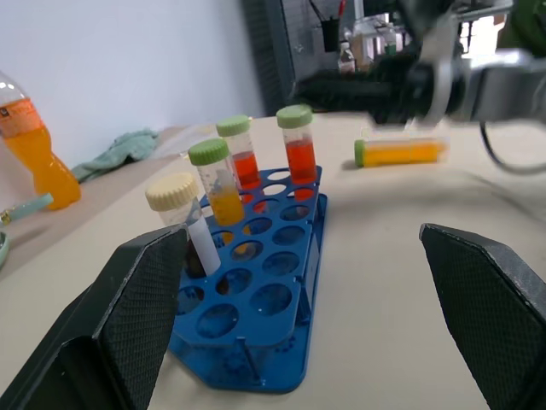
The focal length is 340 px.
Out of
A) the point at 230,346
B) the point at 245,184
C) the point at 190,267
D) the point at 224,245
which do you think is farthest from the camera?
the point at 245,184

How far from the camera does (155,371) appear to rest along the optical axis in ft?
0.25

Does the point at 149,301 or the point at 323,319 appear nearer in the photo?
the point at 149,301

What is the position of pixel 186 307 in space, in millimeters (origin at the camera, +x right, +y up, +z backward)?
(-62, -72, -237)

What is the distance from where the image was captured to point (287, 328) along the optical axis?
192mm

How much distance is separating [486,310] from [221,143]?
240 millimetres

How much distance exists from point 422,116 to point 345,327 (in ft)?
0.62

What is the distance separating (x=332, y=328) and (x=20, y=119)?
54.8cm

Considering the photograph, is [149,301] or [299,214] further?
[299,214]

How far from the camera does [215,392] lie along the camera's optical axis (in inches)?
8.43

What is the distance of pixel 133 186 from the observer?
22.99 inches

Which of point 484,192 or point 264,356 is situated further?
point 484,192

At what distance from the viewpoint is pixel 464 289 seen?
0.08 meters

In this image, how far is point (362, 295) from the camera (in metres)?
0.26

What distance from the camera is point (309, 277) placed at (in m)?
0.25

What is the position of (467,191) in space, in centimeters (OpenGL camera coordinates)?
(20.3, 1.5, -35.2)

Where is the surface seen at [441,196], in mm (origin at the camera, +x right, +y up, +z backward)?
(178, 11, -356)

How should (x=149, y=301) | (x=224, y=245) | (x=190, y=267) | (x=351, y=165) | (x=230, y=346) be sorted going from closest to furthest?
(x=149, y=301), (x=230, y=346), (x=190, y=267), (x=224, y=245), (x=351, y=165)

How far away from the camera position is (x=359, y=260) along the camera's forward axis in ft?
0.97

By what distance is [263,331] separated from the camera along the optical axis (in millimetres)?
193

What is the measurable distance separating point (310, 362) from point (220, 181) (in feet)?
0.52

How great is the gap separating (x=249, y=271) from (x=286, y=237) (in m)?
0.05
